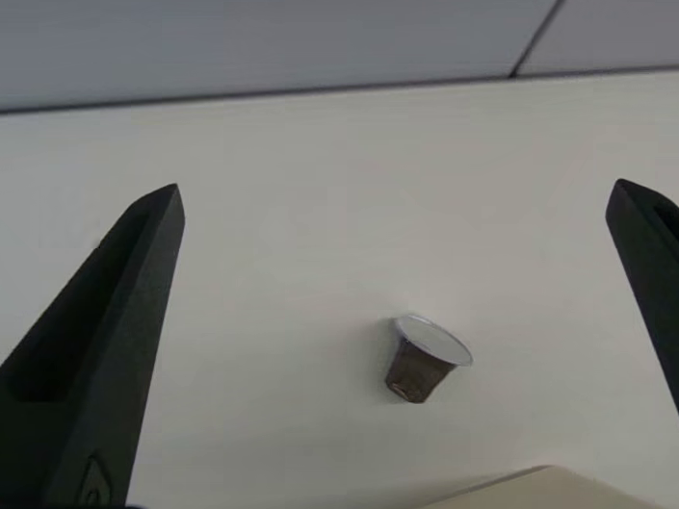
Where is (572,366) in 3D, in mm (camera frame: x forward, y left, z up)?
(282, -106, -51)

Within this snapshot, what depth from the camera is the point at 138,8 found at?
23.0cm

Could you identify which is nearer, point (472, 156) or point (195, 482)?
point (195, 482)

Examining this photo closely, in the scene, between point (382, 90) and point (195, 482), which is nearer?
point (195, 482)

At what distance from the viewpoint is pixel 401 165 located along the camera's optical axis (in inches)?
11.80

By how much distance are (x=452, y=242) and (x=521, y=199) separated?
0.041m

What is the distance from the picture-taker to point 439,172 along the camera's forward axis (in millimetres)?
299

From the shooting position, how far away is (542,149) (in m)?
0.302

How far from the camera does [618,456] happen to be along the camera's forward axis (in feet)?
0.902

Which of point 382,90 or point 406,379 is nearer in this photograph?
point 406,379

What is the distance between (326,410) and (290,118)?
0.457 feet

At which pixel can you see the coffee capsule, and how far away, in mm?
[426, 359], 254 mm

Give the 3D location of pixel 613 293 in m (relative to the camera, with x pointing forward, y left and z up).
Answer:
(0.289, -0.129, -0.018)

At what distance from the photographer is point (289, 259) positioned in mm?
291

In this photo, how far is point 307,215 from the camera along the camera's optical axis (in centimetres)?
29.5

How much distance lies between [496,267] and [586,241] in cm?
4.6

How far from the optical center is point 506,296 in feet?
0.945

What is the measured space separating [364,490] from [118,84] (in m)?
0.214
